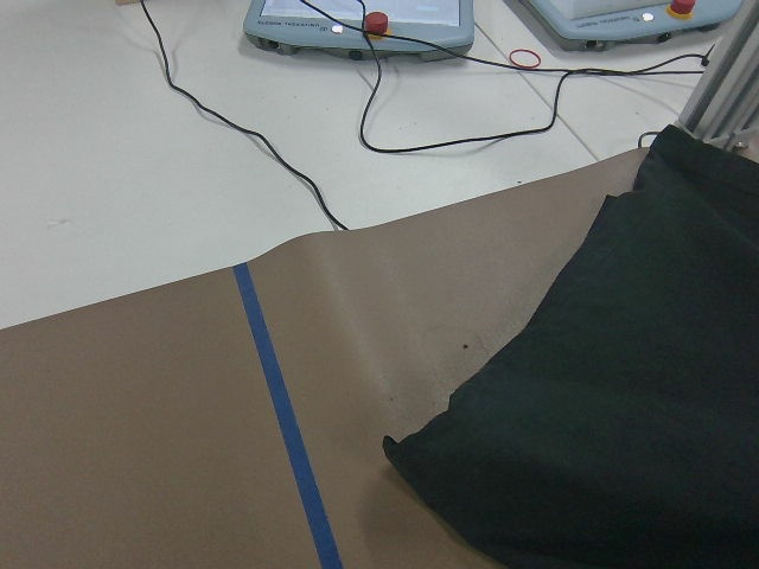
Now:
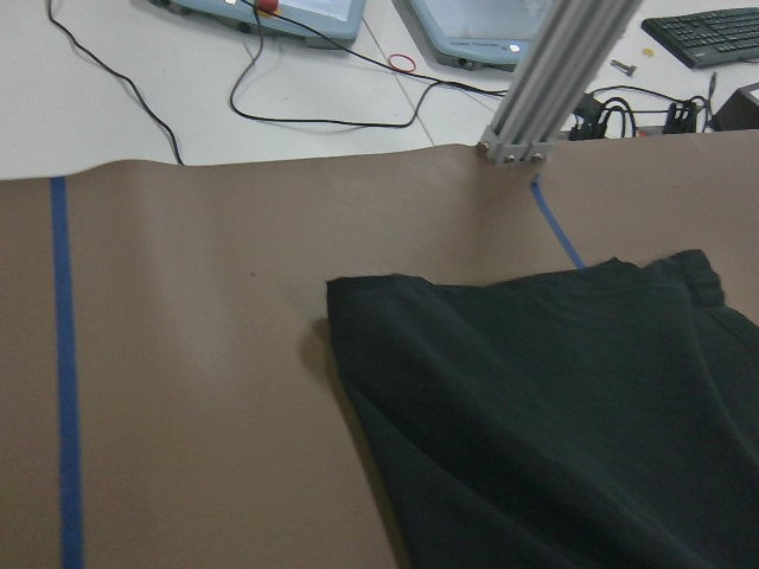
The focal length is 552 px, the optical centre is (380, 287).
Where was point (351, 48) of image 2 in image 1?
[468, 53]
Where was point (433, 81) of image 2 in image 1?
[564, 72]
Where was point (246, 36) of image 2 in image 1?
[358, 63]
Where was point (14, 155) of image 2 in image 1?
[171, 236]
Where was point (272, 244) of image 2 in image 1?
[474, 306]
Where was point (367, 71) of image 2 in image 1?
[490, 76]
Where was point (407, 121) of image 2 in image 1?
[548, 123]
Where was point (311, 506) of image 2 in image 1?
out of view
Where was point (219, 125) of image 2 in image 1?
[357, 165]
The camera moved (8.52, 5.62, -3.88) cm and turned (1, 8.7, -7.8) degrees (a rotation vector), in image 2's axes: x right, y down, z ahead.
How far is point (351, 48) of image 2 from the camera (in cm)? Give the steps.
Same point in image 1: (468, 53)
Lens distortion: small
With the camera's turn undone = (468, 53) rotated by (-1, -8.7, 7.8) degrees = (413, 76)
Shift in x = 413 - 351 = 62 px
Pixels from centre = 413 - 380 = 33 px
Depth = (focal length * move right - pixels from centre * move ahead) / shift = (552 * 8.52 - 33 * (-3.88)) / 62 = (4703.04 - (-128.04)) / 62 = 4831.08 / 62 = 77.9 cm
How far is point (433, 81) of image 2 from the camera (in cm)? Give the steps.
Same point in image 1: (564, 72)
Lens distortion: small
With the camera's turn undone = (564, 72) rotated by (-1, -8.7, 7.8) degrees = (499, 112)
Shift in x = 499 - 433 = 66 px
Pixels from centre = 499 - 380 = 119 px
Depth = (focal length * move right - pixels from centre * move ahead) / shift = (552 * 8.52 - 119 * (-3.88)) / 66 = (4703.04 - (-461.72)) / 66 = 5164.76 / 66 = 78.3 cm
